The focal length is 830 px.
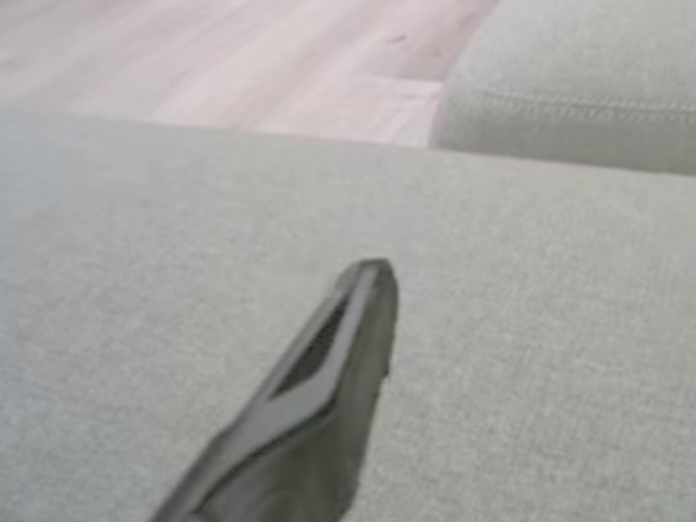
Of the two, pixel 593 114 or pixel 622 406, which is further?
pixel 593 114

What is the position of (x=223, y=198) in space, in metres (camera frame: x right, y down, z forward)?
(-0.058, -0.031, 0.428)

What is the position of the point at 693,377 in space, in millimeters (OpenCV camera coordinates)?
(112, 39, 259)

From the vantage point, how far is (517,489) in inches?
9.57

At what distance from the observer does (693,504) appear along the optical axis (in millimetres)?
223

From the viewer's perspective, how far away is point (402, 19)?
1544 millimetres

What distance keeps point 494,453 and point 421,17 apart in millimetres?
1388

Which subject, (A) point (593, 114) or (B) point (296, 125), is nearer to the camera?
(A) point (593, 114)

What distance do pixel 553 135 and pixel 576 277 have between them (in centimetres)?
24.1

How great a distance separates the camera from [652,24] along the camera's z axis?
54.0cm

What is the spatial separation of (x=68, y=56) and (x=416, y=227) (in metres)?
1.453

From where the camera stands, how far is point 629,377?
0.265 m

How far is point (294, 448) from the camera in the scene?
8.0 centimetres

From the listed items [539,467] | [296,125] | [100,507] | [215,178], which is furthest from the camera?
[296,125]

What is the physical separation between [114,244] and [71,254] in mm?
18

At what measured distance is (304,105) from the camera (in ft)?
4.377

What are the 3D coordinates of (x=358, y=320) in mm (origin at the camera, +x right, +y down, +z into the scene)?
(1, 6, 94)

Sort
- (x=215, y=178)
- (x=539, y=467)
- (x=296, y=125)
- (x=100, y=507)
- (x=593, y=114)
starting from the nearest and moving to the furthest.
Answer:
(x=539, y=467), (x=100, y=507), (x=215, y=178), (x=593, y=114), (x=296, y=125)

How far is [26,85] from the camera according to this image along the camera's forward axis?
1.598 meters

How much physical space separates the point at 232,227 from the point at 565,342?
17.6 cm

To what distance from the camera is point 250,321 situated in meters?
0.336

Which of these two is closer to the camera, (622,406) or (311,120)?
(622,406)

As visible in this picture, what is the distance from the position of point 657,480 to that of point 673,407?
0.095ft
